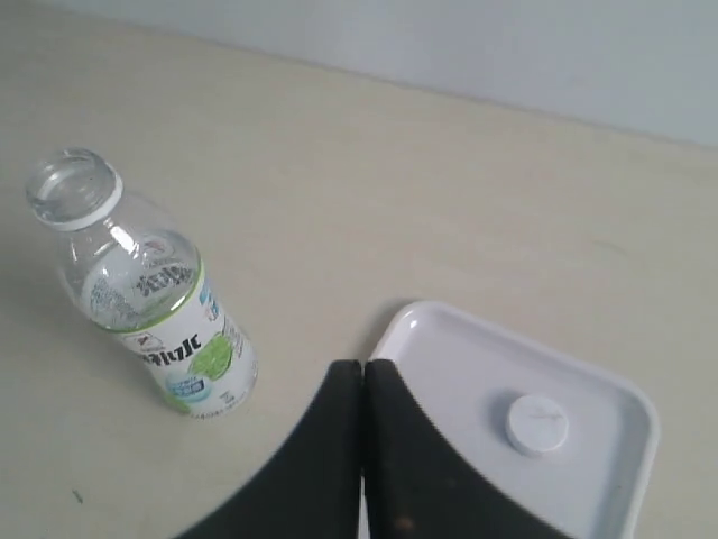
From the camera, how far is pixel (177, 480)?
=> 39.2 centimeters.
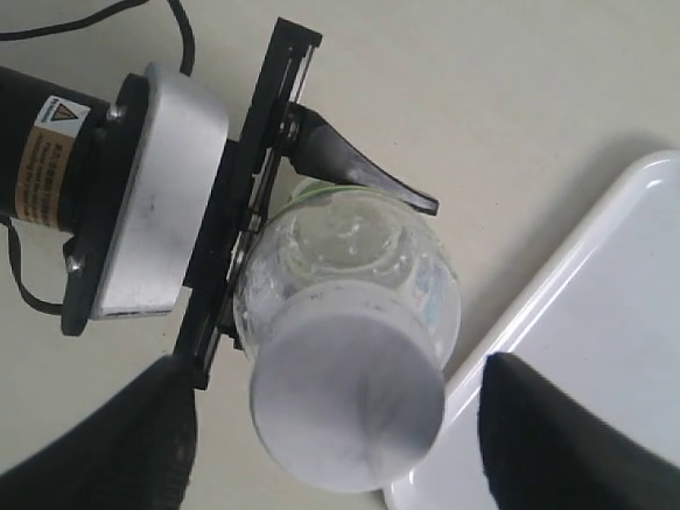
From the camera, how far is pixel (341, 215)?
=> 16.8 centimeters.
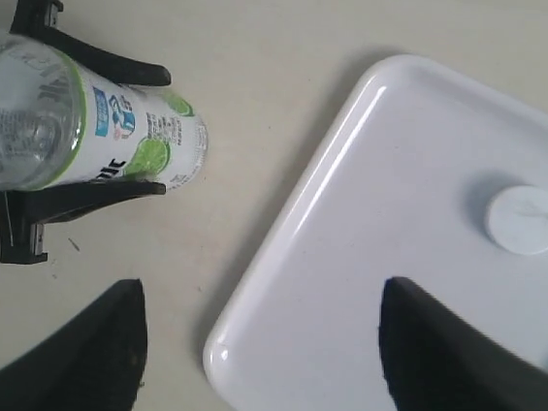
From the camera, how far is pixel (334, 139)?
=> 31.7 centimeters.
